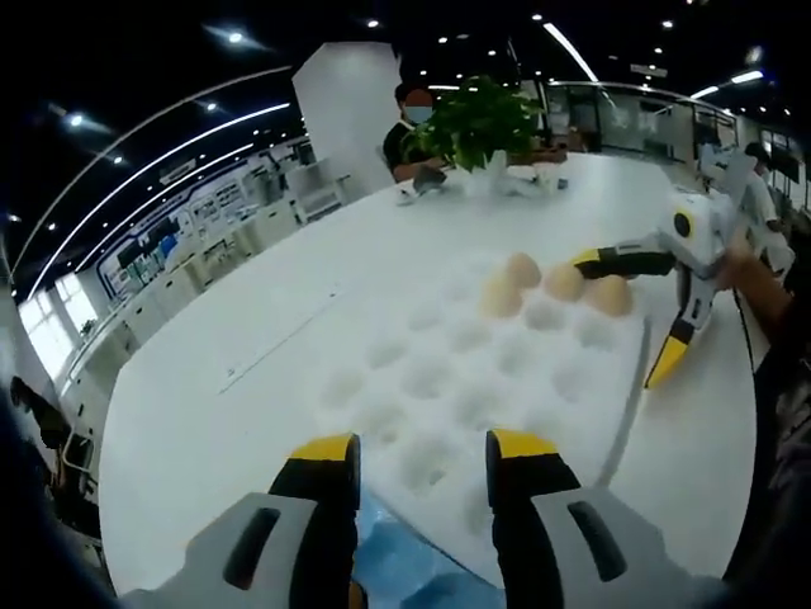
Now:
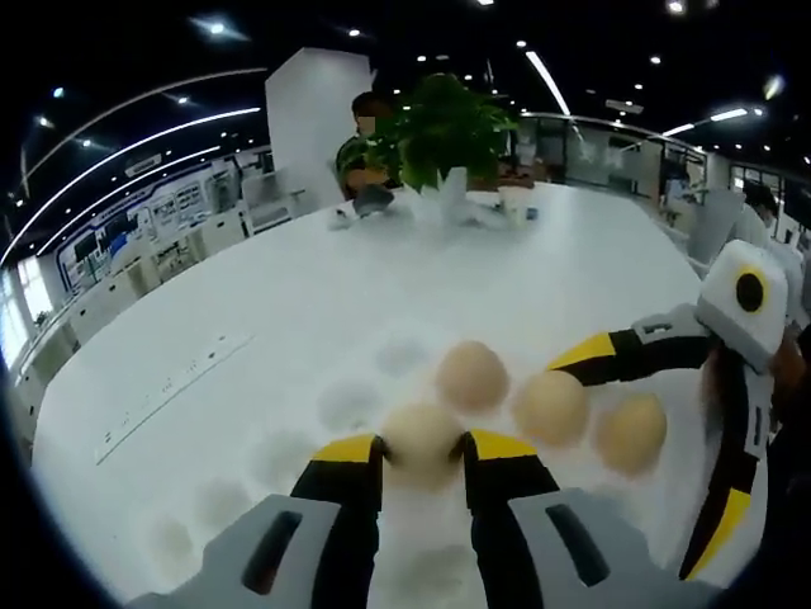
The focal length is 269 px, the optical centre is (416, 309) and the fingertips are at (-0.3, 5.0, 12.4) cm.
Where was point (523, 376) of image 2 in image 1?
[549, 271]
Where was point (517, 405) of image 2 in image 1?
[545, 284]
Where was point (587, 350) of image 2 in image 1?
[583, 257]
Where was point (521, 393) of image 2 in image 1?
[547, 279]
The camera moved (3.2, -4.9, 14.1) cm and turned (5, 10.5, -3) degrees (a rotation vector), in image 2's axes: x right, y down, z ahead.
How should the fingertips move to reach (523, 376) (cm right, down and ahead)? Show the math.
In image 1: (549, 271)
Lens distortion: too large to triangulate
Depth ≈ 15.1 cm
Right of the camera ≈ 6.5 cm
Down from the camera ≈ 4.1 cm
Offset = (right, down, depth) - fingertips = (6.5, 4.1, 15.1) - (-0.3, 5.0, 12.4) = (6.8, -0.9, 2.7) cm
If I closed now, would that point be between the fingertips? no
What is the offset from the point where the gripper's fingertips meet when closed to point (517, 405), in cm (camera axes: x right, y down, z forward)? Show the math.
In image 1: (545, 284)
Lens distortion: too large to triangulate
Depth ≈ 13.0 cm
Right of the camera ≈ 5.4 cm
Down from the camera ≈ 5.1 cm
Offset = (right, down, depth) - fingertips = (5.4, 5.1, 13.0) - (-0.3, 5.0, 12.4) = (5.7, 0.1, 0.6) cm
If I closed now, would that point be between the fingertips? no
